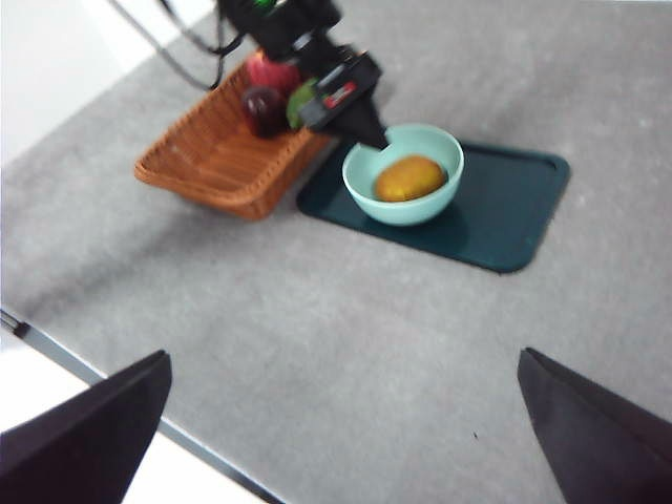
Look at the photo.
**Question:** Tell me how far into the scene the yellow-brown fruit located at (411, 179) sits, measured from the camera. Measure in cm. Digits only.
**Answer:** 47.4

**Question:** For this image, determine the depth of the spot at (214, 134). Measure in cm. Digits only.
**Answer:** 63.3

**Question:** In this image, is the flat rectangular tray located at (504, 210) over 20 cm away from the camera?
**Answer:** Yes

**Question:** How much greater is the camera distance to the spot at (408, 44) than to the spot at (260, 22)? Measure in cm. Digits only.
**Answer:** 32.7

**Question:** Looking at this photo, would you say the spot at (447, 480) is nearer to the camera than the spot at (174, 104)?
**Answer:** Yes

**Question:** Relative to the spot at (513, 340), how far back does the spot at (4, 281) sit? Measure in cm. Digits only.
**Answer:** 18.6

